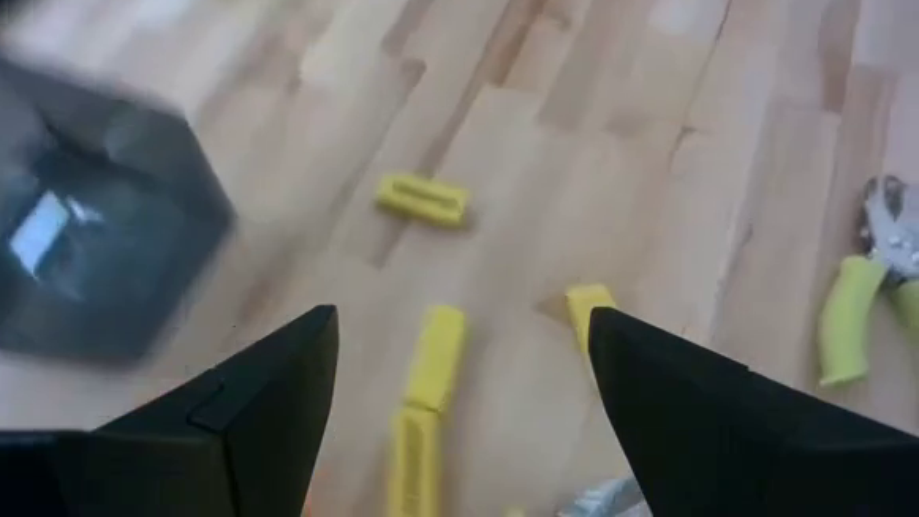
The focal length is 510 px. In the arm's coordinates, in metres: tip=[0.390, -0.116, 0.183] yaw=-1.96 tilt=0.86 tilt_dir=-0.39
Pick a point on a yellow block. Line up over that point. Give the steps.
Yellow block: at (415, 195)
Going straight down, the gripper lands at: (436, 438)
Error right in the picture ≈ -0.011 m
Error up in the picture ≈ 0.137 m
Picture right, in the arm's axes = (cos(yaw), sin(yaw)) = (cos(-1.96), sin(-1.96)) = (-0.379, -0.925)
Picture up, in the arm's axes = (-sin(yaw), cos(yaw)) = (0.925, -0.379)
Move = error right * picture right + error up * picture up = -0.011 * (-0.379, -0.925) + 0.137 * (0.925, -0.379) = (0.131, -0.042) m
Target = tip + move = (0.390, -0.116) + (0.131, -0.042) = (0.521, -0.158) m
Length of the move = sqrt(0.131^2 + (-0.042)^2) = 0.138 m
Lined up before moving (within 0.02 m)? 0.138 >= 0.02, so no
